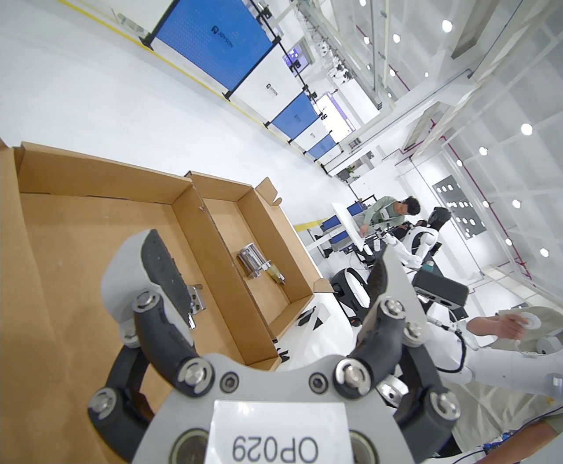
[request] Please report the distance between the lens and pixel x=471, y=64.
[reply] around 3.70 meters
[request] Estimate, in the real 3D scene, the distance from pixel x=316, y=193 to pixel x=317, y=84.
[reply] around 3.40 meters
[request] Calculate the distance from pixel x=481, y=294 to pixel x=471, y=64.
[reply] around 5.83 meters
